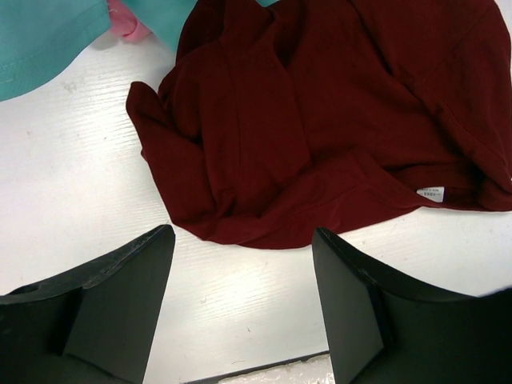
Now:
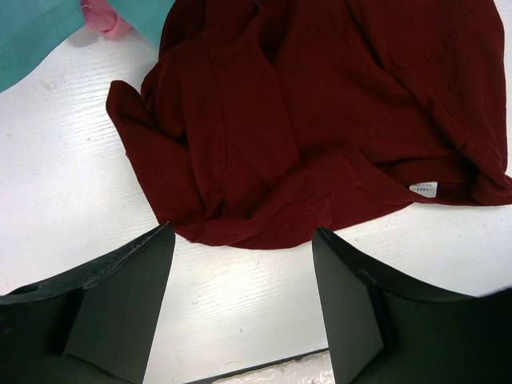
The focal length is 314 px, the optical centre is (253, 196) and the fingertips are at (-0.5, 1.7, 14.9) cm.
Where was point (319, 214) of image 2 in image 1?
[328, 216]
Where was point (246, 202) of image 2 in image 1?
[257, 201]
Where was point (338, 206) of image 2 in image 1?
[346, 208]
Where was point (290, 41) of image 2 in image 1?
[303, 47]
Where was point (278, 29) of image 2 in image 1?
[292, 36]
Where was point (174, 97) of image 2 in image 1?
[191, 98]
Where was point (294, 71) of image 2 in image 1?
[307, 76]
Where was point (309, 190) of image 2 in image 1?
[319, 191]
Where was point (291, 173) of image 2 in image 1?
[302, 174]
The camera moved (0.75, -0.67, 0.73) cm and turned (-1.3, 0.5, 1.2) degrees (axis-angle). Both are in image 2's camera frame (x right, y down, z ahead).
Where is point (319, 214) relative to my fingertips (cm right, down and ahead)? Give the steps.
In image 1: (328, 216)
Lens distortion: small
With the camera's turn undone = (328, 216) rotated by (1.3, -0.5, -1.2) degrees = (325, 207)
Disparity in y = 207 - 214 = -7 px, too small to triangulate
Depth by eye ≈ 27.2 cm
Right of the camera = (x - centre x) × depth / focal length = (319 - 253) × 27.2 / 314 = 5.7 cm
Down from the camera = (y - centre y) × depth / focal length = (214 - 196) × 27.2 / 314 = 1.6 cm
From the fingertips = (right, down, depth) - fingertips = (5.7, 1.6, 27.2) - (-0.5, 1.7, 14.9) = (6.2, -0.1, 12.3) cm
If I closed now, would that point be between the fingertips? no
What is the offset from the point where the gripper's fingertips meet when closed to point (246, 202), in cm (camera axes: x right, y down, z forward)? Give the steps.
In image 1: (257, 201)
Lens distortion: small
With the camera's turn undone = (257, 201) rotated by (1.3, -0.5, -1.2) degrees = (254, 194)
Disparity in x = 254 - 246 = 8 px, too small to triangulate
Depth by eye ≈ 27.2 cm
Right of the camera = (x - centre x) × depth / focal length = (246 - 253) × 27.2 / 314 = -0.6 cm
Down from the camera = (y - centre y) × depth / focal length = (202 - 196) × 27.2 / 314 = 0.5 cm
From the fingertips = (right, down, depth) - fingertips = (-0.6, 0.5, 27.2) - (-0.5, 1.7, 14.9) = (-0.1, -1.2, 12.3) cm
If I closed now, would that point be between the fingertips? no
